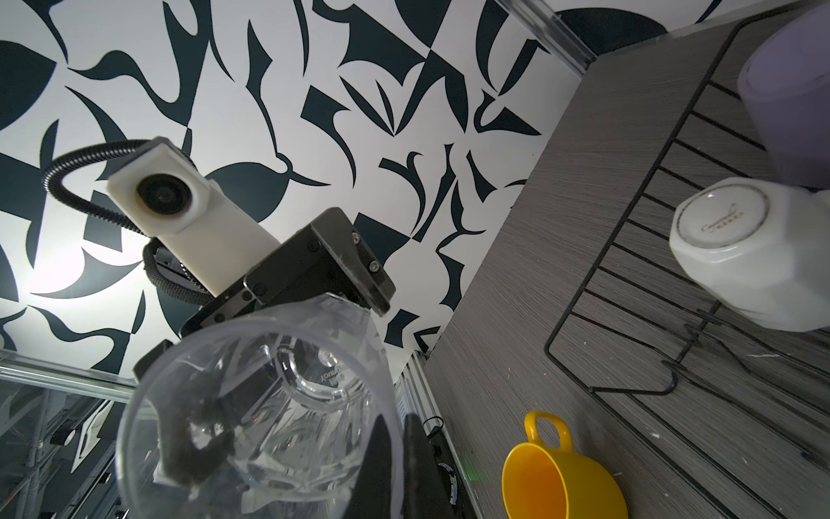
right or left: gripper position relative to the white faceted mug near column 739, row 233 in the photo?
left
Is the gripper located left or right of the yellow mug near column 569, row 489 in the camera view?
left
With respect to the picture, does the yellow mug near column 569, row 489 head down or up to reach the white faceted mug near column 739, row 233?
up
